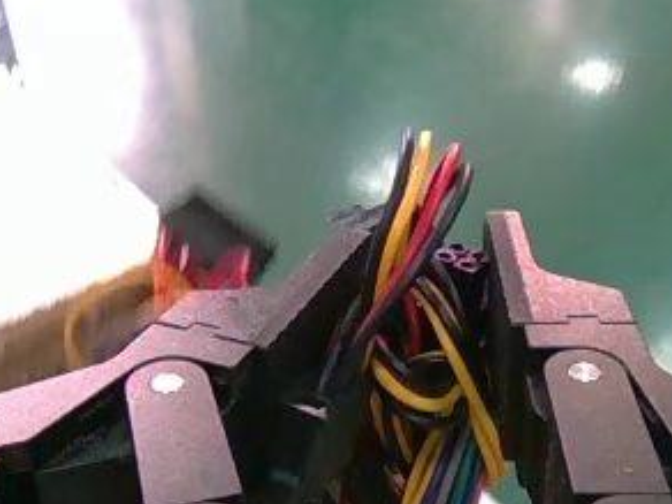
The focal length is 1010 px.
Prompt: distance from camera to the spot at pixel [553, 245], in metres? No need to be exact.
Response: 1.86 metres

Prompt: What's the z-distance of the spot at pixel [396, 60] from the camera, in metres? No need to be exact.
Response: 2.44 metres

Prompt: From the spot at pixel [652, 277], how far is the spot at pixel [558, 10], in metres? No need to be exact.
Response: 1.05 metres

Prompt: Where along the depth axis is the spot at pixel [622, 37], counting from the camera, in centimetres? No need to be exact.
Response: 245 centimetres

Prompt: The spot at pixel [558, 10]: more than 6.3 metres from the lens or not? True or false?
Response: false

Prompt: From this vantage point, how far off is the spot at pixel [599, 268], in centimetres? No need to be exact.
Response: 180 centimetres

